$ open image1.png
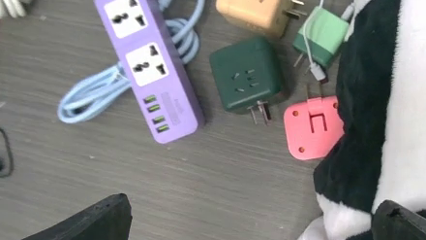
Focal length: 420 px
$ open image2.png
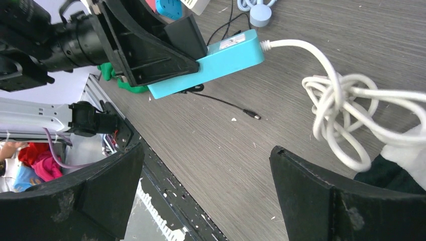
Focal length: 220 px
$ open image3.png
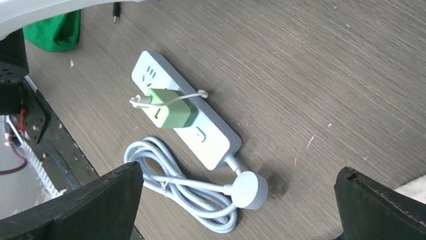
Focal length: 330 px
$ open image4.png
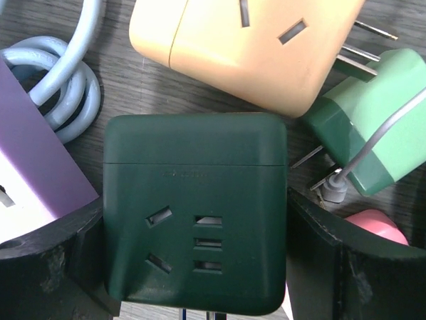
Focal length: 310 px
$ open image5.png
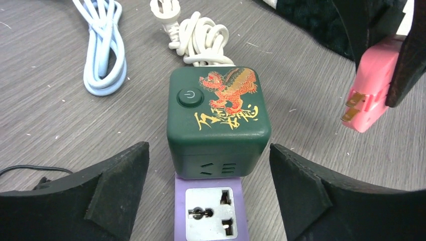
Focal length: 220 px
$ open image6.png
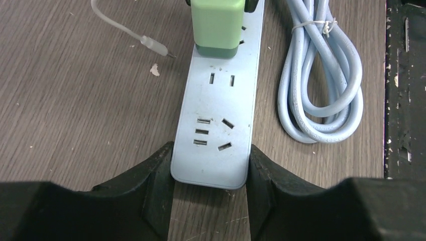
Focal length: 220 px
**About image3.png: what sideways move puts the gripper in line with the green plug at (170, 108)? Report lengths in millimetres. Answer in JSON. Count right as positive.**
{"right_mm": -70}

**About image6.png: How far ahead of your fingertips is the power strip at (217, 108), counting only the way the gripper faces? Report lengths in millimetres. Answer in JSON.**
{"value_mm": 7}

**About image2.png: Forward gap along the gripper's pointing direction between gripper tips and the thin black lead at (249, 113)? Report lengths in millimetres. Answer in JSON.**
{"value_mm": 188}

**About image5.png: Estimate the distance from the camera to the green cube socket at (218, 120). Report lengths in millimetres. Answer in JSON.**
{"value_mm": 114}

